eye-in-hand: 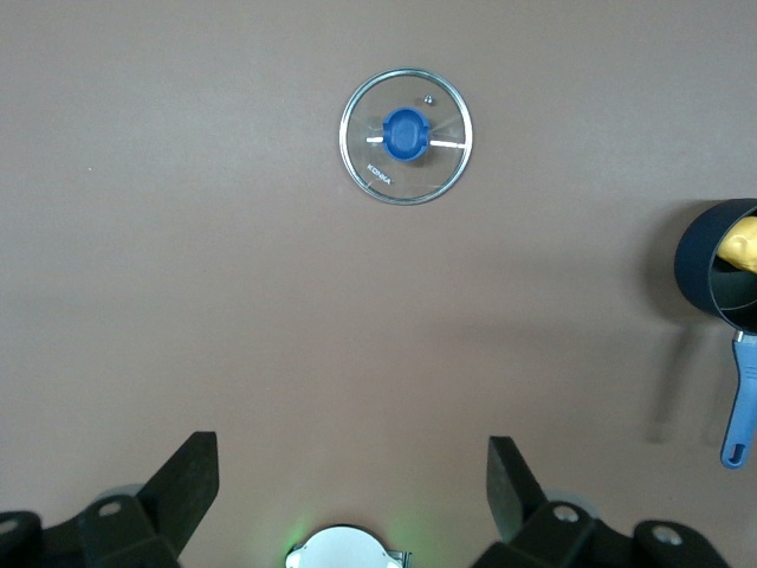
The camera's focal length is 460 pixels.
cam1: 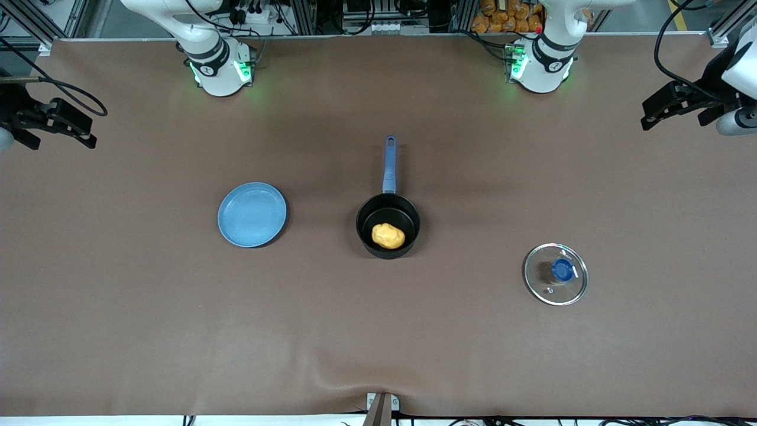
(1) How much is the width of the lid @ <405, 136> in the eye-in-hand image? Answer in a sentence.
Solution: The breadth of the lid @ <405, 136> in the eye-in-hand image is about 17.1 centimetres.
